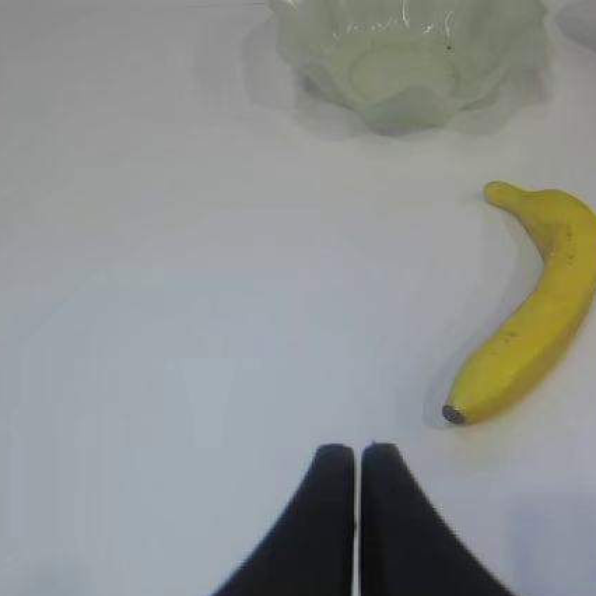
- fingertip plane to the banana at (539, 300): 10.4 in
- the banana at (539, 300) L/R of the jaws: right
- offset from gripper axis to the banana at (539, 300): right: 4.2 in / down: 2.4 in
